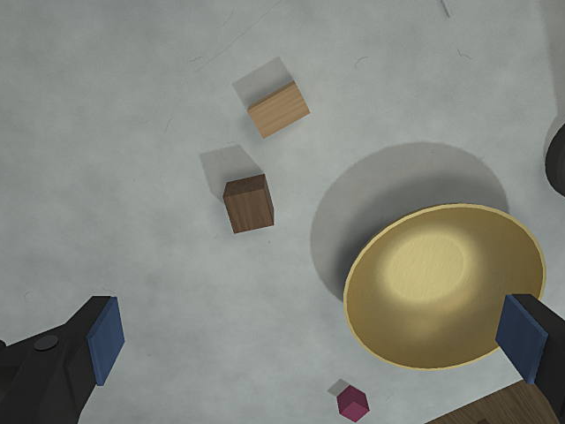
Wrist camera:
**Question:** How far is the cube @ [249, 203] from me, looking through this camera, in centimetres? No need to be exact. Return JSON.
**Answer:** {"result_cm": 35}

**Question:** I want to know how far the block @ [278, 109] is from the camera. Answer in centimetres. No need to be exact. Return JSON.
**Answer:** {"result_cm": 33}

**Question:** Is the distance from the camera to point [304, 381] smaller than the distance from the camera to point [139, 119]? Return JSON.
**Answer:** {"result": false}

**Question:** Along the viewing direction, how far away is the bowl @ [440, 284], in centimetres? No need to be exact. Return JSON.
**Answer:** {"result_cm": 43}

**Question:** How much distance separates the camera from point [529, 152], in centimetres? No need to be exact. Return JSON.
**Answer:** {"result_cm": 38}

